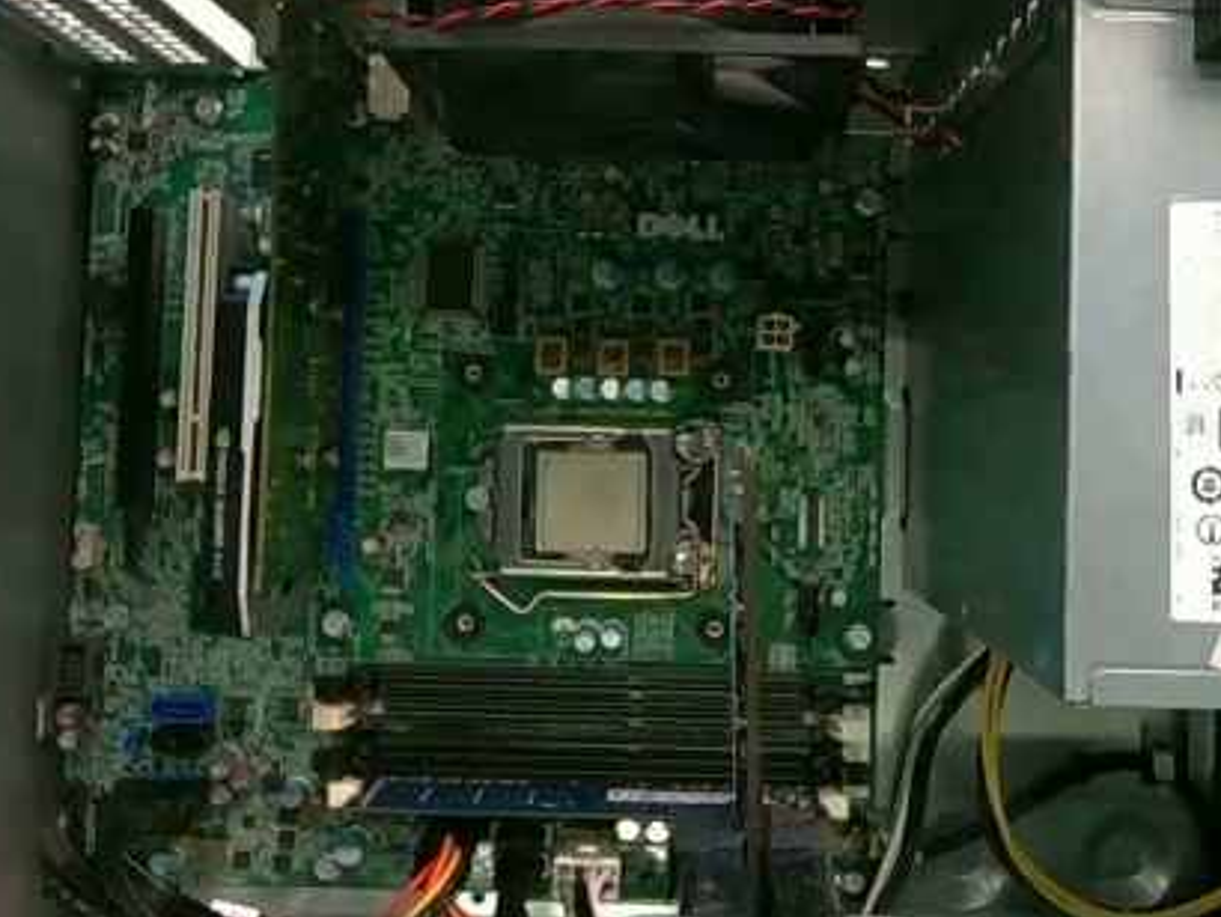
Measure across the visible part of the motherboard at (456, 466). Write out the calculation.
True size ≈ 24.3 cm
Edge pixels: (82, 439), (884, 497)
Size in pixels = √((884 - 82)² + (497 - 439)²) = 804 px
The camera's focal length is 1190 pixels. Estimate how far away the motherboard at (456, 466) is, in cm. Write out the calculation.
Distance from the camera = focal length × true size / size in pixels = 1190 × 24.3 / 804 = 36.0 cm
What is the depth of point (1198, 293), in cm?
21.9
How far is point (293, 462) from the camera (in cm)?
30.4
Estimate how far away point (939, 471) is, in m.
0.324
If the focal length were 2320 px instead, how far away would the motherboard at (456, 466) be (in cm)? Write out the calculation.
Distance from the camera = focal length × true size / size in pixels = 2320 × 24.3 / 804 = 70.1 cm
